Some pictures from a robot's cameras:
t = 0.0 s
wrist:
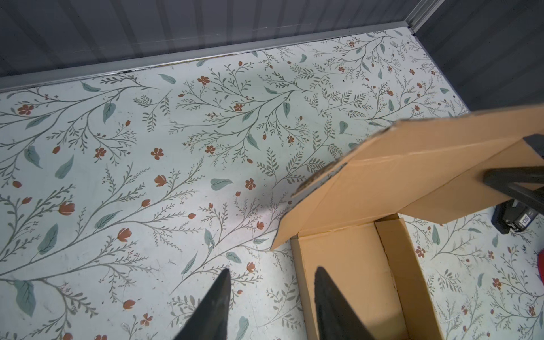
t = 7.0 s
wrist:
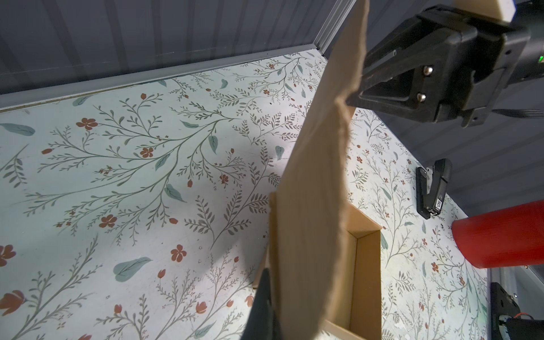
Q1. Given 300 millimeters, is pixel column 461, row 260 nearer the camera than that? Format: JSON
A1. {"value": false}

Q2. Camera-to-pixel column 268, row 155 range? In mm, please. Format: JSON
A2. {"value_mm": 339}

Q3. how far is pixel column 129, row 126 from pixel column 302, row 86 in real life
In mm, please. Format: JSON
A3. {"value_mm": 376}

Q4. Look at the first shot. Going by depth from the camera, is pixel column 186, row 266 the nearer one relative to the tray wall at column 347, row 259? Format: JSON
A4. {"value": true}

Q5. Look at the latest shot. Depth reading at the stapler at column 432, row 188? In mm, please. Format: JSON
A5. {"value_mm": 450}

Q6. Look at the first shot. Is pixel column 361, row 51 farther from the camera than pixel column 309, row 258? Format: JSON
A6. {"value": true}

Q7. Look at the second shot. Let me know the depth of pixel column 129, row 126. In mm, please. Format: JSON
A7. {"value_mm": 262}

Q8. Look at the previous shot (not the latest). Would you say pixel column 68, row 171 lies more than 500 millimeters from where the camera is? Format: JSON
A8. {"value": false}

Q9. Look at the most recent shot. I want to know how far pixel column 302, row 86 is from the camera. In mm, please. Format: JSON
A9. {"value_mm": 479}

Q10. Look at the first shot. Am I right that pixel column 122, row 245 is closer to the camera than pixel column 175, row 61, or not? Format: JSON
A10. {"value": true}

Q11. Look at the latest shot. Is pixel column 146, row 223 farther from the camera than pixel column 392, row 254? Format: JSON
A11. {"value": false}

